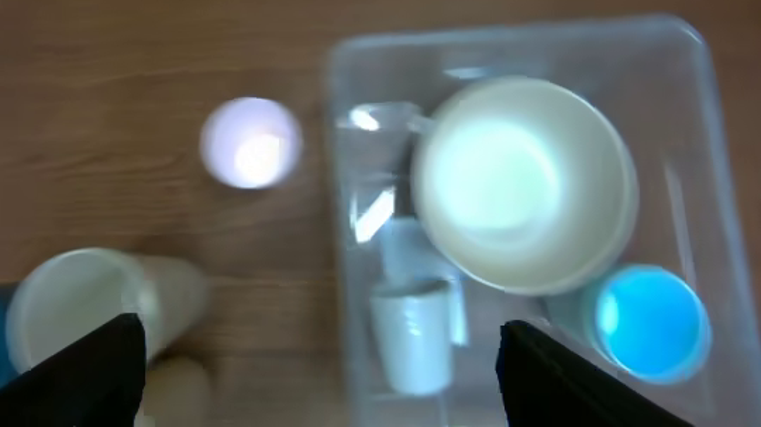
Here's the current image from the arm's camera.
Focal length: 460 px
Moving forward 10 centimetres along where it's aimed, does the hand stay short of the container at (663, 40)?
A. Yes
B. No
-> A.
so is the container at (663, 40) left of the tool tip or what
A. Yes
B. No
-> B.
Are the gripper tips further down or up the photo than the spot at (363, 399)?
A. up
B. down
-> A.
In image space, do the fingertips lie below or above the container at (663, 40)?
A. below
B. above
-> A.
